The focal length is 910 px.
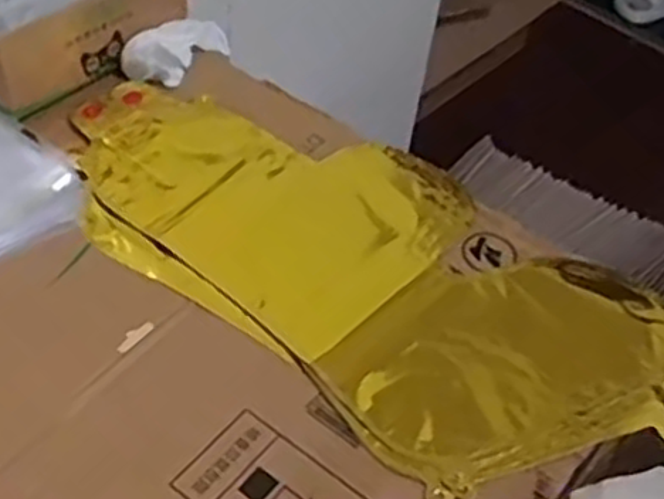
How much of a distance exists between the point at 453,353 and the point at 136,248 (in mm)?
220

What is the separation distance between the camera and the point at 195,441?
0.516 meters

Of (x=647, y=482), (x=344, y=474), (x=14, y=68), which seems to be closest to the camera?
(x=647, y=482)

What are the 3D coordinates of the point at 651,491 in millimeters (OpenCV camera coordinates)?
(159, 121, 452)

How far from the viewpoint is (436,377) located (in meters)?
0.556

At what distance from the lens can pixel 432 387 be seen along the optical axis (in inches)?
21.72

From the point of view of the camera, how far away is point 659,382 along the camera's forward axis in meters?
0.585

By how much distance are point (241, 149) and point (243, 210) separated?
50 millimetres

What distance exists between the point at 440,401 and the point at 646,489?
0.440 feet

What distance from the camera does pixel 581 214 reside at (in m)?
1.068

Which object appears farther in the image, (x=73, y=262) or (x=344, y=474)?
(x=73, y=262)

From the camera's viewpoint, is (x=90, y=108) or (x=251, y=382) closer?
(x=251, y=382)

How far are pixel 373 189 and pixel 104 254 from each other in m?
0.197

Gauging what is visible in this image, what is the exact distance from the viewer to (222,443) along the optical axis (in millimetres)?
517

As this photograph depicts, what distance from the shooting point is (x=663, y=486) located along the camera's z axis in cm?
45.5

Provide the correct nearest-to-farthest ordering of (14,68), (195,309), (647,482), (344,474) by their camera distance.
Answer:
(647,482)
(344,474)
(195,309)
(14,68)

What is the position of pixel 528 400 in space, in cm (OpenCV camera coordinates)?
(12.1, 9.3, 55.8)

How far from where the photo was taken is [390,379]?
552mm

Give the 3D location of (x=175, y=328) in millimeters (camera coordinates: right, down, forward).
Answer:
(-98, 49, 566)

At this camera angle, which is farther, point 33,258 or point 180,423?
point 33,258

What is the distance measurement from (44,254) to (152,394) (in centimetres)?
13.1

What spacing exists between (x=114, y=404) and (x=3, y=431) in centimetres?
6.3

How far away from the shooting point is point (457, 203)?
2.203 feet
